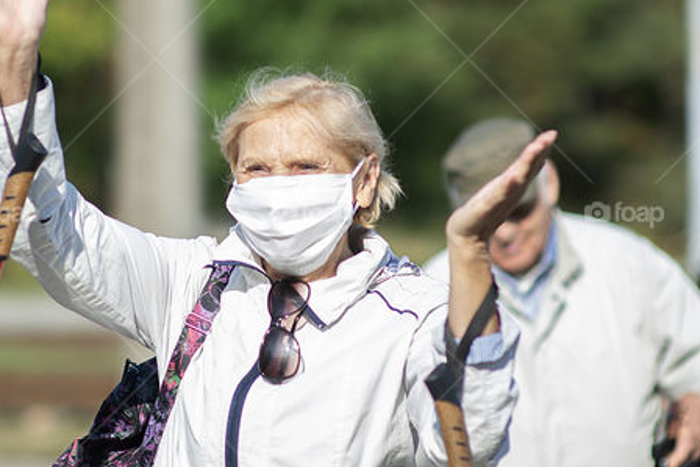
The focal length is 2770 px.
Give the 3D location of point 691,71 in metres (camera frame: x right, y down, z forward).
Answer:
(2.30, -1.09, 18.71)

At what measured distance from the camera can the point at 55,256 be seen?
181 inches

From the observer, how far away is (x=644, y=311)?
23.7 feet

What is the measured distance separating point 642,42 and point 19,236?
2032 inches

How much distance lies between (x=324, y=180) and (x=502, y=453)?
0.54m

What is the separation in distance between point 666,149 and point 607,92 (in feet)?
6.81

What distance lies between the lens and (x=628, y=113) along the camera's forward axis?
196 ft

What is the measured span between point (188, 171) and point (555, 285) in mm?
8177

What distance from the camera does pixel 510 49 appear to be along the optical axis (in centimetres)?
5615

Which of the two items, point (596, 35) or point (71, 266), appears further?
point (596, 35)

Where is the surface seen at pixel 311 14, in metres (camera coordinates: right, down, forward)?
(-0.74, -4.21, 53.30)

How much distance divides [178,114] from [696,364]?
8.10m

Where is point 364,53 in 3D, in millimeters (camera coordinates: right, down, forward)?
(282, -3426, 52823)

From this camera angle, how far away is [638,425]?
23.4ft

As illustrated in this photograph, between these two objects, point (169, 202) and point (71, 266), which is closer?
point (71, 266)

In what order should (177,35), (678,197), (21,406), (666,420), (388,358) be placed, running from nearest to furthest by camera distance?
(388,358), (666,420), (177,35), (21,406), (678,197)

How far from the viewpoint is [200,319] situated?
4.72 m

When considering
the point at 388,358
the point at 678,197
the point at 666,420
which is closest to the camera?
the point at 388,358

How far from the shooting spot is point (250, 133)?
184 inches

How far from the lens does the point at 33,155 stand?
4.39 metres

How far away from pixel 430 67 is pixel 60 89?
7.96 metres

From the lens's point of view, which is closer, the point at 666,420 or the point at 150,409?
the point at 150,409

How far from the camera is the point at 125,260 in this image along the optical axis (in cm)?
475
